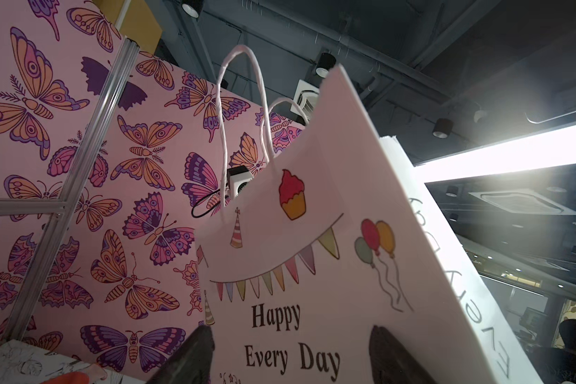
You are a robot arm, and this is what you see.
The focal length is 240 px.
what's the forward distance to the paper bag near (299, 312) from the fingertips along the tool axis
1. 0.8 in 2. 1.4 in
-> 1
